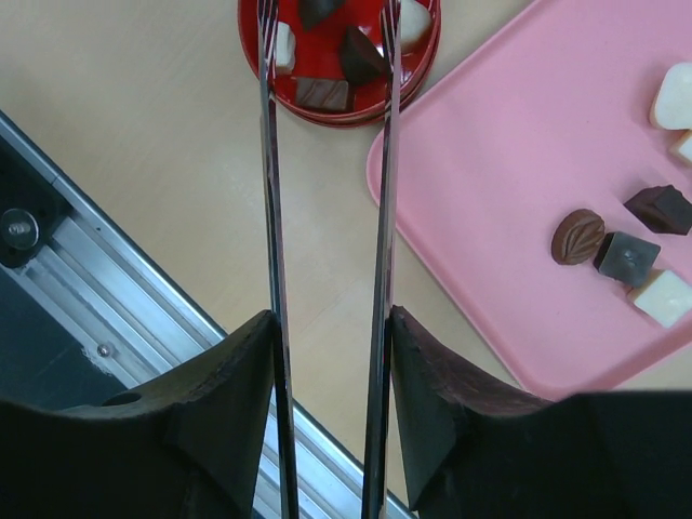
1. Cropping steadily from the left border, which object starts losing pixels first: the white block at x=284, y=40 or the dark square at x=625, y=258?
The white block
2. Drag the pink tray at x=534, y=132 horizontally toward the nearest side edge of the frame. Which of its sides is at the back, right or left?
Left
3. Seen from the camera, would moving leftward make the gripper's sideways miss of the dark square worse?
Yes
